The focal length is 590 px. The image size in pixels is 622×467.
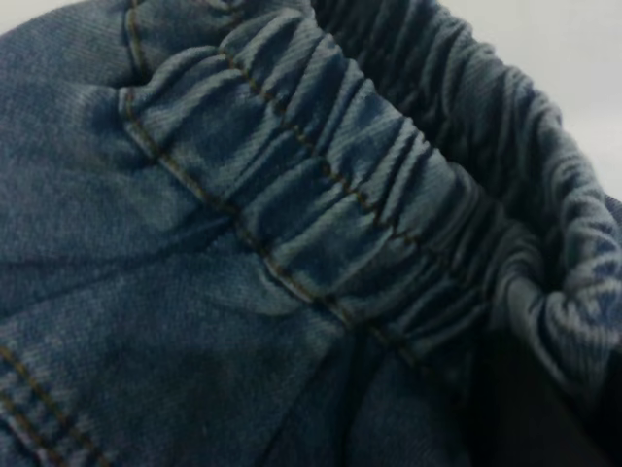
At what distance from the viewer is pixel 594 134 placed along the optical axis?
23.8cm

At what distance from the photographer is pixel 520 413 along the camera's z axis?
94 millimetres

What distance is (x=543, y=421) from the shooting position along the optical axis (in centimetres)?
9.1

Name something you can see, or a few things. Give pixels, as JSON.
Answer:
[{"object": "waistband", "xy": [330, 185]}]

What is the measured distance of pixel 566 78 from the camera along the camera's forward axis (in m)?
0.24

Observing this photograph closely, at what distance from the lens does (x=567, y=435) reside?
8.8 centimetres

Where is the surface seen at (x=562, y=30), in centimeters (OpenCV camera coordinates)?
(10.1, -8.7, 24.9)

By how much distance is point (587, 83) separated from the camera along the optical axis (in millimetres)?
245

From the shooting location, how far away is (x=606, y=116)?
0.24 metres

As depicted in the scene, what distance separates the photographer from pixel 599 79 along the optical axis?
249 millimetres
